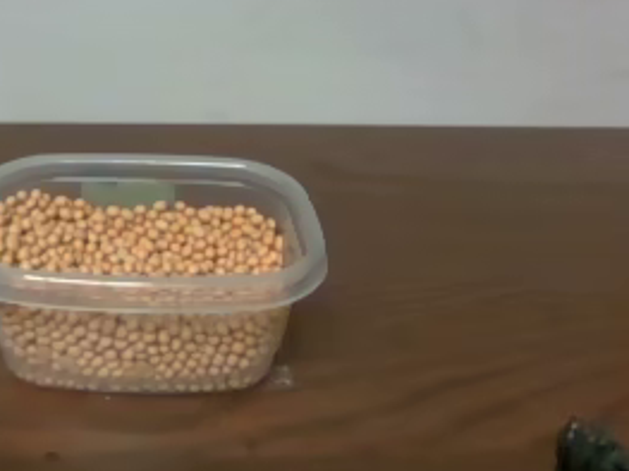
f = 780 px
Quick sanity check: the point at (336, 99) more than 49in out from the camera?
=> no
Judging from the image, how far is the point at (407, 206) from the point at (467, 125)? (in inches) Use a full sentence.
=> Measured in 3D, the distance from the point at (407, 206) to the point at (467, 125) is 7in.
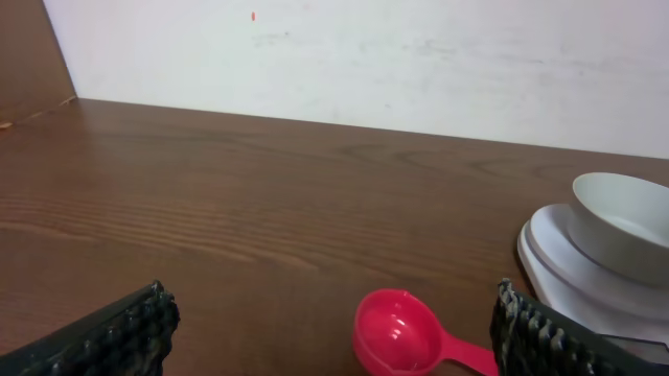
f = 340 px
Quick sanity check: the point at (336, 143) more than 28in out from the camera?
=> no
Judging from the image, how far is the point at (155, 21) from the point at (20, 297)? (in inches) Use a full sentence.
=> Measured in 3D, the distance from the point at (155, 21) to the point at (20, 297) is 17in.
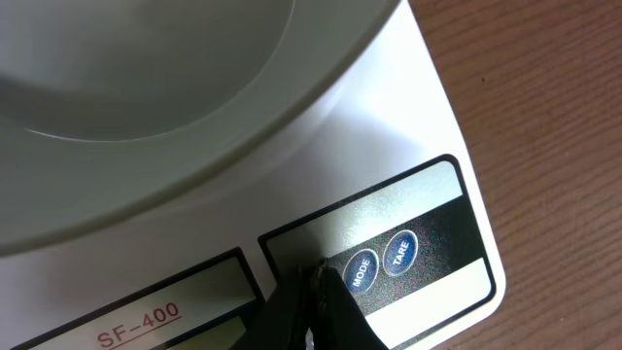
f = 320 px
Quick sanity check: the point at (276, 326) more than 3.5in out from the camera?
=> no
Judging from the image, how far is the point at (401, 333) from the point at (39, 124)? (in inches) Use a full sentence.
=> Measured in 3D, the distance from the point at (401, 333) to the point at (39, 124) is 5in.
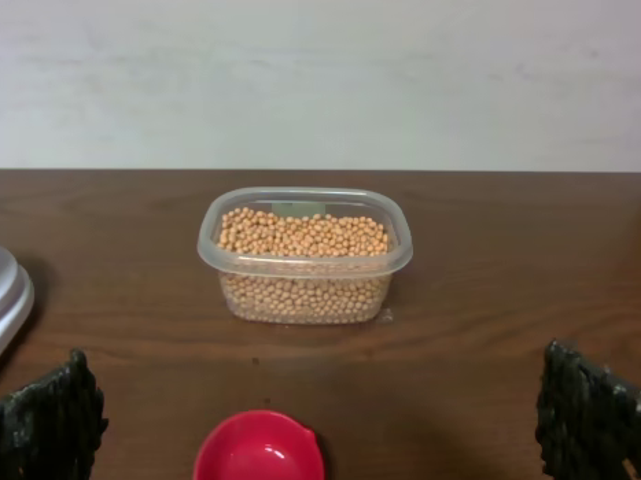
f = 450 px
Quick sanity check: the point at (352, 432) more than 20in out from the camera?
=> no
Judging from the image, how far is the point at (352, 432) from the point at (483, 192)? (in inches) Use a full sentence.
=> Measured in 3D, the distance from the point at (352, 432) to the point at (483, 192) is 16in.
